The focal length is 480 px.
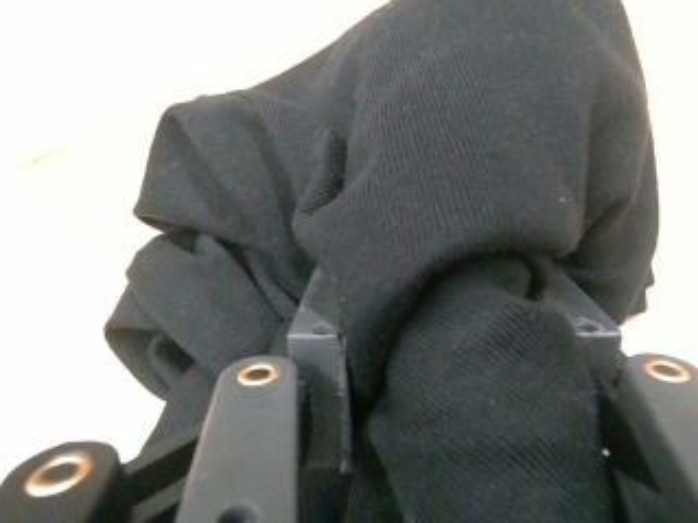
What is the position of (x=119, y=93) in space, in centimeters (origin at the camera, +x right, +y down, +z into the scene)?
(-8.6, -6.3, 18.6)

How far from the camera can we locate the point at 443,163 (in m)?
0.069

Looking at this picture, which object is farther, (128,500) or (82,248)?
(82,248)

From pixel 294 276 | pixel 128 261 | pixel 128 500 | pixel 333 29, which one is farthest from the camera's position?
pixel 333 29

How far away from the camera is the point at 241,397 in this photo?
0.216ft

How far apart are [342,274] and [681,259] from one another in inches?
3.74

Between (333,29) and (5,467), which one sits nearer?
(5,467)

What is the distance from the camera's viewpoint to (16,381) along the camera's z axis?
0.139m

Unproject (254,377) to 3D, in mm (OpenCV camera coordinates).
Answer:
(-14, 17, 72)

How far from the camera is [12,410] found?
135 mm

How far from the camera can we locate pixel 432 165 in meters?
0.069

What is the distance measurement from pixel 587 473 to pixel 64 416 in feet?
0.419

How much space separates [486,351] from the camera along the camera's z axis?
62 millimetres

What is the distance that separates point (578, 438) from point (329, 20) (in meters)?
0.179

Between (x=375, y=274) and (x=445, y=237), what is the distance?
0.012m

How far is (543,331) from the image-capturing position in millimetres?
62

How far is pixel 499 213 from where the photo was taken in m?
0.066

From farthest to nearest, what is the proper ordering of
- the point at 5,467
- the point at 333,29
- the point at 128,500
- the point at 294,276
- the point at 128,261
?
the point at 333,29
the point at 128,261
the point at 5,467
the point at 294,276
the point at 128,500

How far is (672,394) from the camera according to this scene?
0.194ft

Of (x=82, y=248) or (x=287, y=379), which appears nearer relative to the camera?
(x=287, y=379)

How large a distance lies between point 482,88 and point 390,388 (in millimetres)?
47

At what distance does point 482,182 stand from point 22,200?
17.0 cm

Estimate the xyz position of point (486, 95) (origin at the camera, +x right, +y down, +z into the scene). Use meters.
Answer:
(0.021, -0.025, 0.070)
